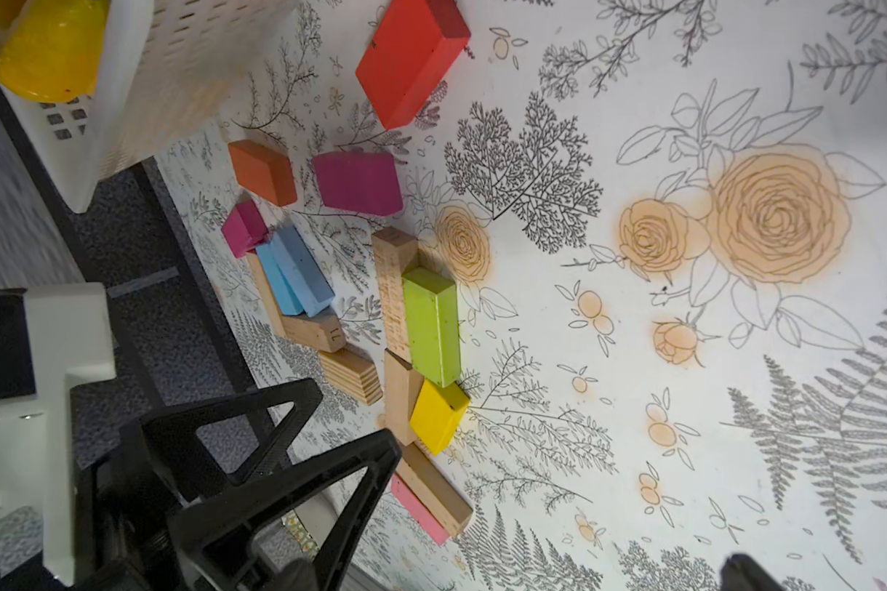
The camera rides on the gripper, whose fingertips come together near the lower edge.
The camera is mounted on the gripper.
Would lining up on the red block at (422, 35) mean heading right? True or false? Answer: False.
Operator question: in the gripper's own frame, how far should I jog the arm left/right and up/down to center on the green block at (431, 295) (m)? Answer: To line the gripper up with the green block at (431, 295) in its own frame, it should move 0.046 meters to the left and 0.024 meters down.
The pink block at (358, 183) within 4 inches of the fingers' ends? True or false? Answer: False.
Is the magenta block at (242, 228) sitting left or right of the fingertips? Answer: Left!
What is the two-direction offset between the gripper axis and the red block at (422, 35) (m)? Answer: The sideways and vertical offset from the gripper's axis to the red block at (422, 35) is 0.039 meters to the left and 0.091 meters up.
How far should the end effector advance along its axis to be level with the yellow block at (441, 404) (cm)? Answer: That'd be 18.0 centimeters.
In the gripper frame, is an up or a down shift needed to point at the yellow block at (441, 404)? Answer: In the end effector's frame, the vertical direction toward the yellow block at (441, 404) is down.
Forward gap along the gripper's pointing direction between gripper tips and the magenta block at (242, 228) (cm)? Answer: Still 32.4 centimeters.
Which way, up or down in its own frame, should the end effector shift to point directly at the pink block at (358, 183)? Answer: In the gripper's frame, the vertical direction toward the pink block at (358, 183) is up.
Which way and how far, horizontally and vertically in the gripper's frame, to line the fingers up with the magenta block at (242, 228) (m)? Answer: The gripper should go 0.228 meters to the left and 0.039 meters down.
